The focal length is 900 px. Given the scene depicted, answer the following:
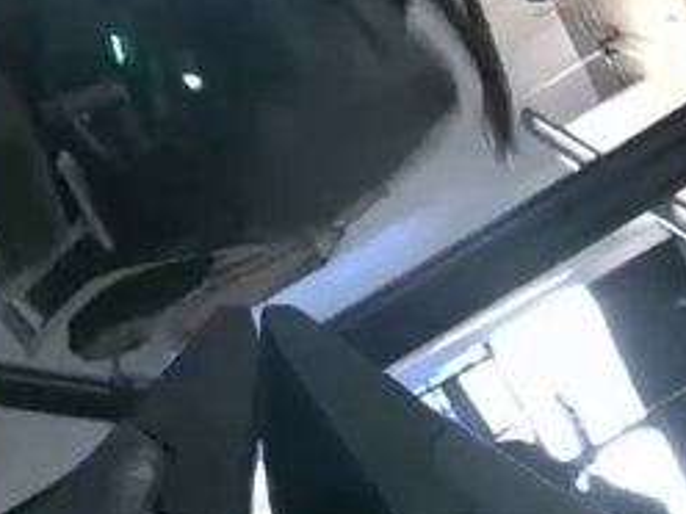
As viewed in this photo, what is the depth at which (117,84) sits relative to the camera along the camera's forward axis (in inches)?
11.92

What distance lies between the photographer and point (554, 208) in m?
0.561

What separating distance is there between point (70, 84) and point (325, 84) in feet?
0.297

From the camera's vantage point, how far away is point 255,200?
0.974 ft

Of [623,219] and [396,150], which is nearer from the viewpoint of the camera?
[396,150]

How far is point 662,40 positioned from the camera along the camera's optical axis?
4.301m

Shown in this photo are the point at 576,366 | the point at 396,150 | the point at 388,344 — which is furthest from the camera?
the point at 576,366

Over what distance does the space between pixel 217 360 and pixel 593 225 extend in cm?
50.3

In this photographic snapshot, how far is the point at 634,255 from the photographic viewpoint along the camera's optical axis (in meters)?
5.155

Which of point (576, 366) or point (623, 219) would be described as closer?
point (623, 219)

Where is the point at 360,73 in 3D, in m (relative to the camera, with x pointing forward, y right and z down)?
(0.289, 0.005, -0.059)

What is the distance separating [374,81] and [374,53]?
0.010 metres

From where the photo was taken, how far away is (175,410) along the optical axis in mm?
75

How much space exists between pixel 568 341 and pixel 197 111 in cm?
505.0

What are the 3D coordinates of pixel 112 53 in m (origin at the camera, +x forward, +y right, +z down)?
(0.302, -0.081, -0.071)

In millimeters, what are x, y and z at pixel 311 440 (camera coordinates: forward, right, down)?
(82, -3, 16)

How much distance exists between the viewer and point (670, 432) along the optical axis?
5326 mm

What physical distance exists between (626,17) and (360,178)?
14.874 ft

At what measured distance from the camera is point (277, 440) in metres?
0.093

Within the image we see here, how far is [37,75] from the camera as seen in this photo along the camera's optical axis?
0.300 m

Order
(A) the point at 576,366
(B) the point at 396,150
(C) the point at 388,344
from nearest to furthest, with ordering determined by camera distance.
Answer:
(B) the point at 396,150
(C) the point at 388,344
(A) the point at 576,366

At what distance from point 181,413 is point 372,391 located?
0.058 ft
